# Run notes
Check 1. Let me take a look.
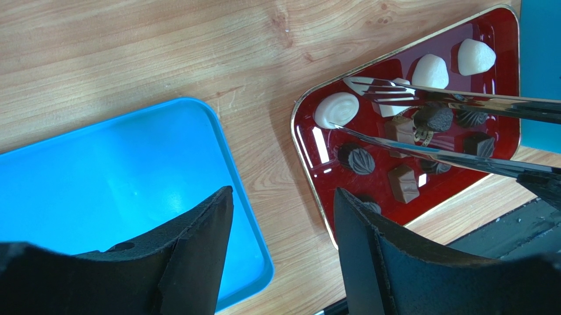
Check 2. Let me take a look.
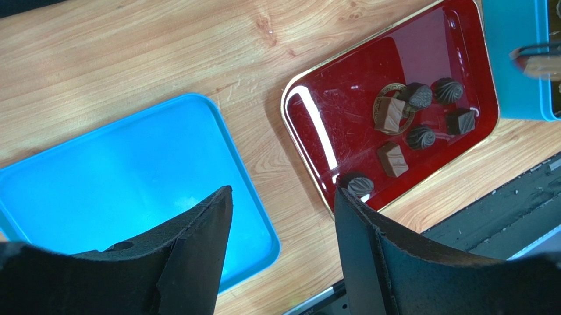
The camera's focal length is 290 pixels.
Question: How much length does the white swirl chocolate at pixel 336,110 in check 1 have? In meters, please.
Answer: 0.040 m.

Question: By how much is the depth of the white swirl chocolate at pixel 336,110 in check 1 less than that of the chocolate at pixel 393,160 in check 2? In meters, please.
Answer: 0.072 m.

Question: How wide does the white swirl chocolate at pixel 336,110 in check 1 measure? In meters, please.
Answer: 0.027 m.

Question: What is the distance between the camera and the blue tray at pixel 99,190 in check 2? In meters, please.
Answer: 0.236 m.

